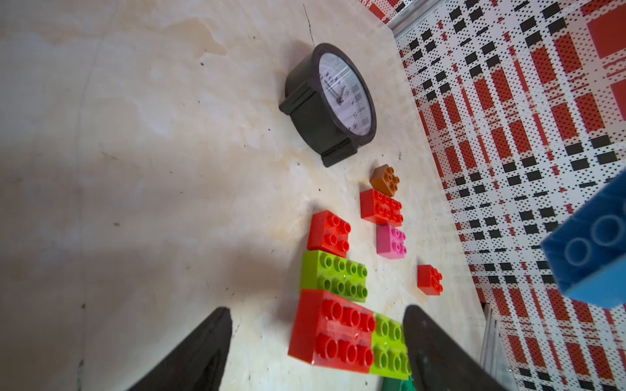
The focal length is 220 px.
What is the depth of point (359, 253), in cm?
24.3
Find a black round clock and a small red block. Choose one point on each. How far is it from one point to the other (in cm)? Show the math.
Black round clock: at (324, 126), depth ≈ 20.6 cm
Small red block: at (429, 277), depth ≈ 31.3 cm
Offset in the image plane ≈ 22.9 cm
Depth offset = 31.3 - 20.6 = 10.7 cm
Distance = √(offset in the image plane² + depth offset²) = √(22.9² + 10.7²) = 25.3 cm
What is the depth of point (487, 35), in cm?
50.1
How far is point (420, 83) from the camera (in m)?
0.61
